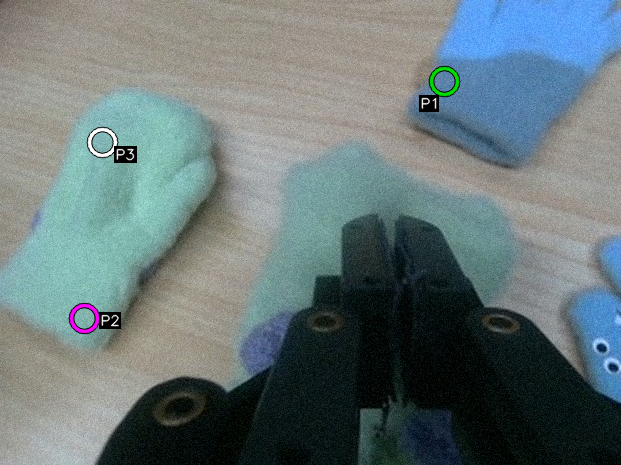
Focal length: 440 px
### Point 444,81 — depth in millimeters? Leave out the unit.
197

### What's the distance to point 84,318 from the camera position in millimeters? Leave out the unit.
171

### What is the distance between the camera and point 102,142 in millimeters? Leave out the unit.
202

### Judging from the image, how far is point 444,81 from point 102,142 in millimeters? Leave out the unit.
156

